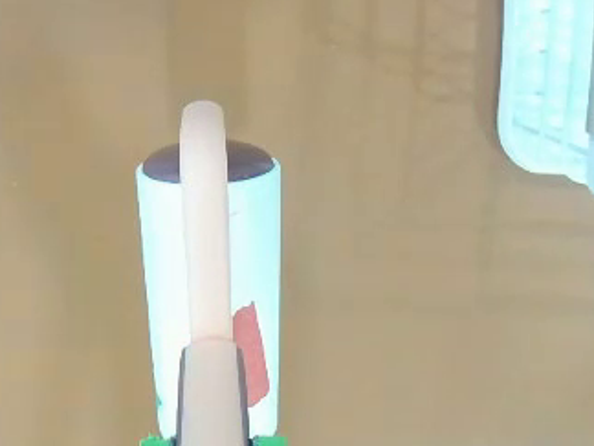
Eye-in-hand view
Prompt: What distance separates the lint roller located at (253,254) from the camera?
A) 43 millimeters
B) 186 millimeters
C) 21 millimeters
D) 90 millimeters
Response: B

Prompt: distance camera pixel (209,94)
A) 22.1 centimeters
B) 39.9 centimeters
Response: B

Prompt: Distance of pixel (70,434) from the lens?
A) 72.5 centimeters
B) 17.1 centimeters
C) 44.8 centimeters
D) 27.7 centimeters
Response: C

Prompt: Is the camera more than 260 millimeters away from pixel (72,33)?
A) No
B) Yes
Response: B

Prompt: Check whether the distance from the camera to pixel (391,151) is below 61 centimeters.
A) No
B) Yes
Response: B

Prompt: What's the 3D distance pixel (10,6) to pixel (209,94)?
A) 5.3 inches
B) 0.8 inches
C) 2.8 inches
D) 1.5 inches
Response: A

